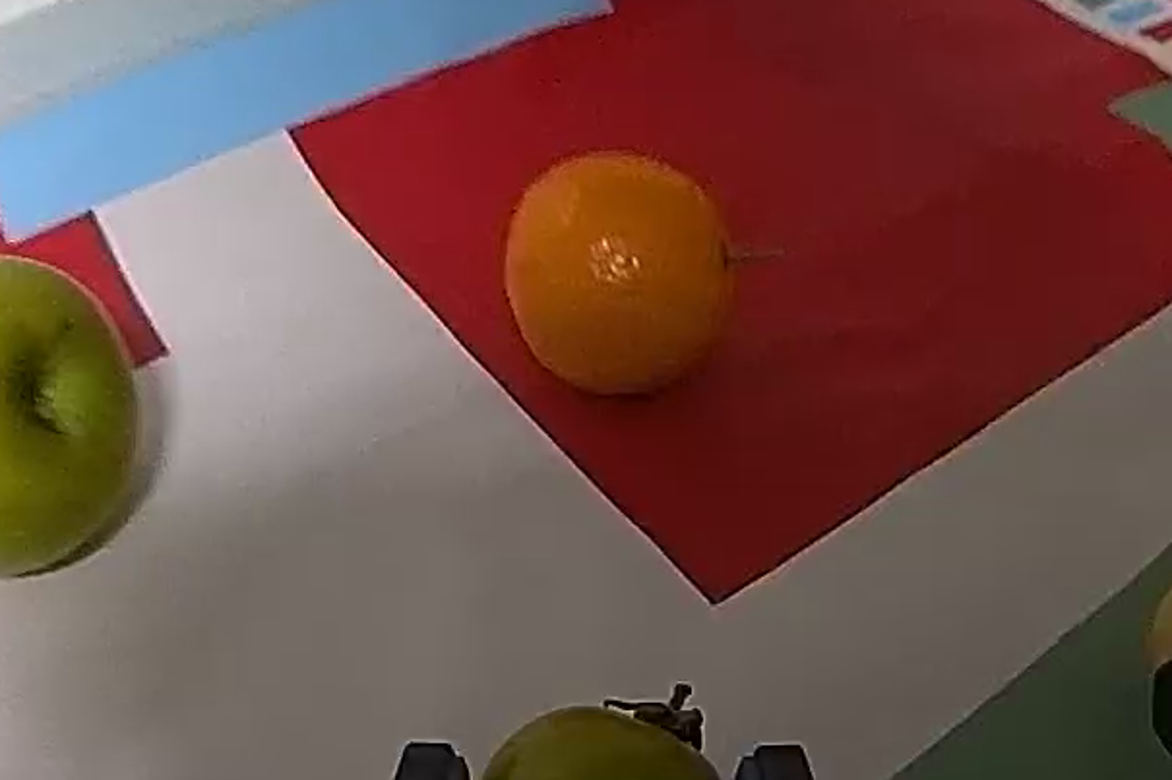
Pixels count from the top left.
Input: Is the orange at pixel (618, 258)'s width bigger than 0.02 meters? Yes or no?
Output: Yes
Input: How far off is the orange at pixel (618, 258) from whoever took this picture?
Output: About 7.3 inches.
